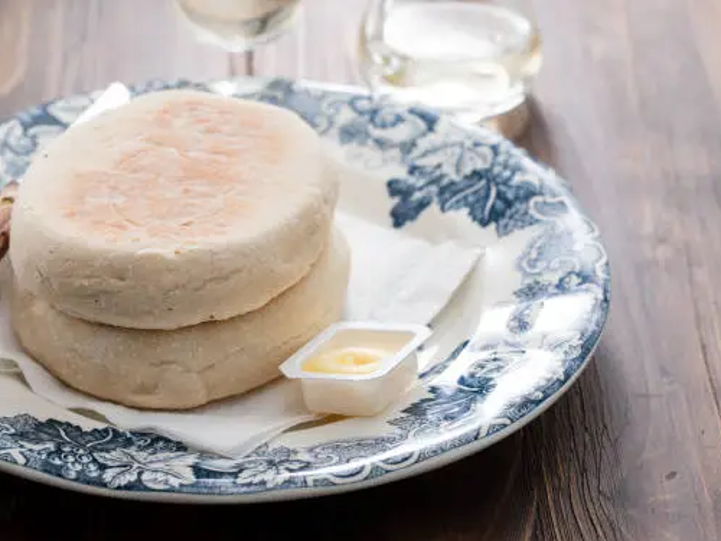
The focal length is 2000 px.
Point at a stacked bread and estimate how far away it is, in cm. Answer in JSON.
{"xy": [178, 250], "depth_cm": 59.4}
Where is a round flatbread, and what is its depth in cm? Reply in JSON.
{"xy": [185, 348], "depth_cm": 60.6}
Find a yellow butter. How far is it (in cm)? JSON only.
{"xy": [346, 361], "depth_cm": 61.6}
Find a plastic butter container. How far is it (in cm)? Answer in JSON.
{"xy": [356, 367], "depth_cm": 61.1}
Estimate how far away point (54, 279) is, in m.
0.60
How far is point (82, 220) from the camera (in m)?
0.61
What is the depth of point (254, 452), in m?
0.59
